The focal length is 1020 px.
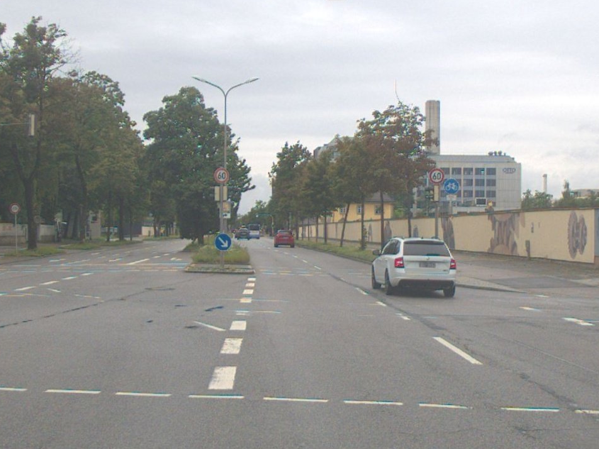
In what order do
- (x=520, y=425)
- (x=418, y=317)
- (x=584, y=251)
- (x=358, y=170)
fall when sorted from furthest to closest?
1. (x=358, y=170)
2. (x=584, y=251)
3. (x=418, y=317)
4. (x=520, y=425)

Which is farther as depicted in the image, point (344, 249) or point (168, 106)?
point (168, 106)

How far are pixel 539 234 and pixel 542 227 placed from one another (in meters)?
0.64

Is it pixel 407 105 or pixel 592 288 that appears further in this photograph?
pixel 407 105

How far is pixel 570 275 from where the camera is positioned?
1362 inches

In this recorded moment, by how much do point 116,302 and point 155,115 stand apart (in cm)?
5284

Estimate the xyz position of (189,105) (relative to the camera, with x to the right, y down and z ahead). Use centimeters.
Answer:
(-786, -817, 7310)

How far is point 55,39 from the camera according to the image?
205ft

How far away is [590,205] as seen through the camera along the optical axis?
3877 cm

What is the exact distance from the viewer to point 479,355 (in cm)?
1291

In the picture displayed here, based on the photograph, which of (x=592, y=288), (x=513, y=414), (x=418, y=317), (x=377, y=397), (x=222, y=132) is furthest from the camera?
(x=222, y=132)

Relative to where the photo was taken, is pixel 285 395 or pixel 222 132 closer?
pixel 285 395

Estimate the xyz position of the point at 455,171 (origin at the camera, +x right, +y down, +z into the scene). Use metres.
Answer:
(6.08, -1.94, 39.48)

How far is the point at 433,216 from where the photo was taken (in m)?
70.0

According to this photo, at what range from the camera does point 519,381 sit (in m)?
10.8

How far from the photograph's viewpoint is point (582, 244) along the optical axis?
39810 millimetres

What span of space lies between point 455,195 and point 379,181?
12.7 m

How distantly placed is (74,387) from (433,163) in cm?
3704

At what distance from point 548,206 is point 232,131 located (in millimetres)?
35725

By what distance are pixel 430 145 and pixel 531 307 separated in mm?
22638

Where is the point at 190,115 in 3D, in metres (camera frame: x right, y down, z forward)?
(-7.71, -7.37, 72.20)

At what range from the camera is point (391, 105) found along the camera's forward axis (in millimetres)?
45381

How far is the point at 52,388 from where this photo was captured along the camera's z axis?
9849 millimetres
